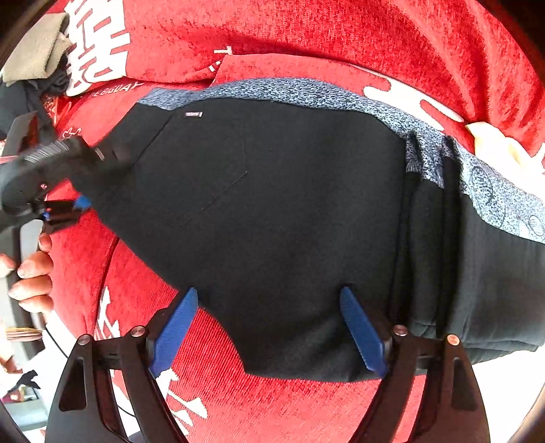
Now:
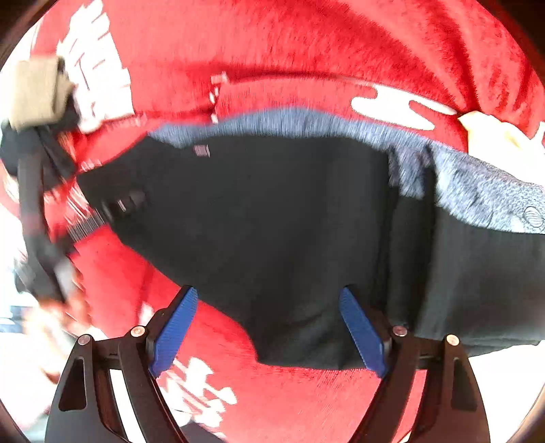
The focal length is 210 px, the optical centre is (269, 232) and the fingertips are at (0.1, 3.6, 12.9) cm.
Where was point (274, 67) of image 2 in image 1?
[286, 44]
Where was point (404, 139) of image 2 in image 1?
[422, 127]
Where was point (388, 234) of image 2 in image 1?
[408, 223]
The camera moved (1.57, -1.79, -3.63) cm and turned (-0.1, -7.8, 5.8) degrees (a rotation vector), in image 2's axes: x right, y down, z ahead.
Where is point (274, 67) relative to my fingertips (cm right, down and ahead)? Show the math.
Same point in image 1: (286, 44)
Lens distortion: too large to triangulate
Estimated depth ≈ 20.9 cm
Right of the camera ≈ 0.6 cm
Down from the camera ≈ -21.0 cm
From the fingertips = (right, down, depth) - fingertips = (0.6, -21.0, 20.9) - (0.1, 3.6, 12.9) = (0.5, -24.6, 8.0) cm
Between the fingers? no
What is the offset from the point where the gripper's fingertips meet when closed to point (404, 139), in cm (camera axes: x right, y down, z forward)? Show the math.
Same point in image 1: (422, 127)
Lens distortion: too large to triangulate
Estimated depth ≈ 14.4 cm
Right of the camera ≈ 11.9 cm
Down from the camera ≈ -8.2 cm
From the fingertips = (right, down, depth) - fingertips = (11.9, -8.2, 14.4) - (0.1, 3.6, 12.9) = (11.8, -11.8, 1.5) cm
Between the fingers? no
